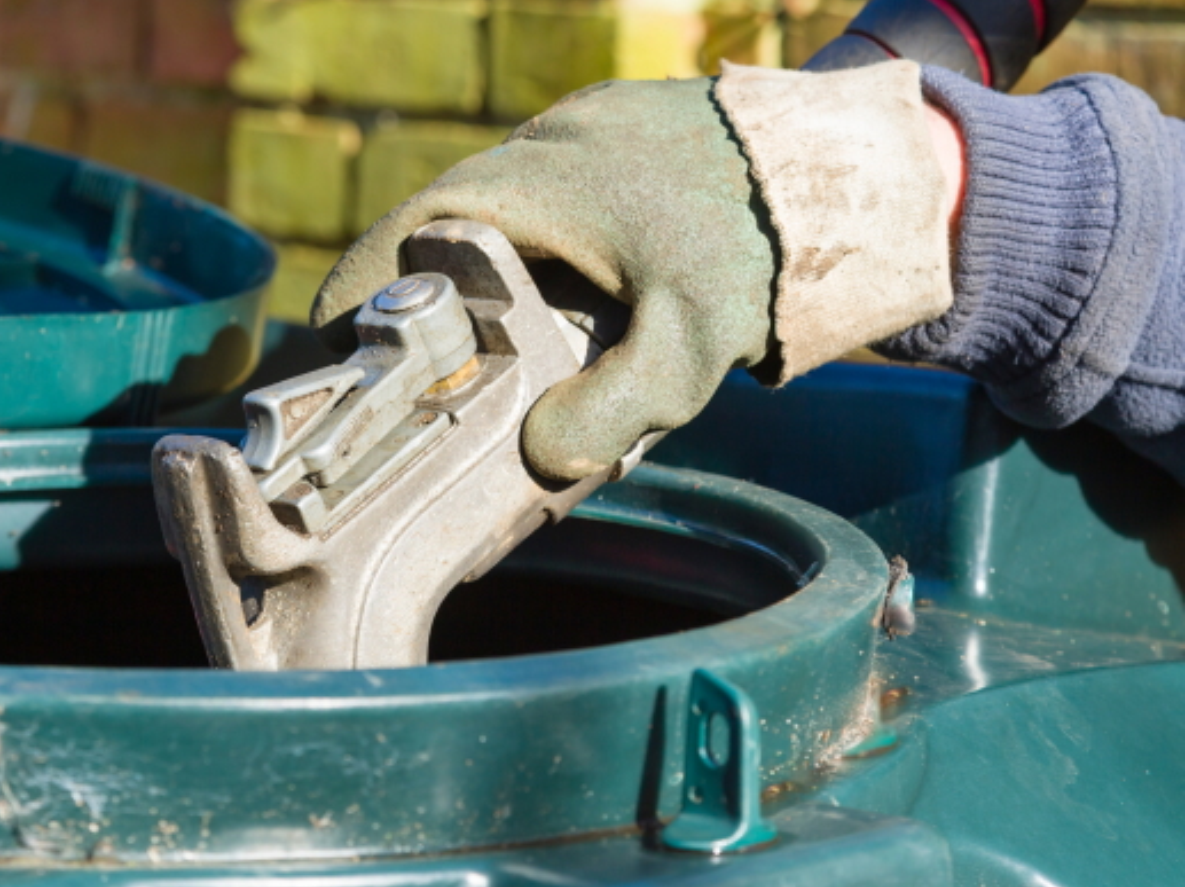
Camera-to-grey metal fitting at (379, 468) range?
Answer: 29.9 inches
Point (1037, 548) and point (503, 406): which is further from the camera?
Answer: point (1037, 548)
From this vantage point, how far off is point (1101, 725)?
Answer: 31.5 inches
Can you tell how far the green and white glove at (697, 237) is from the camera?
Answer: 31.4 inches
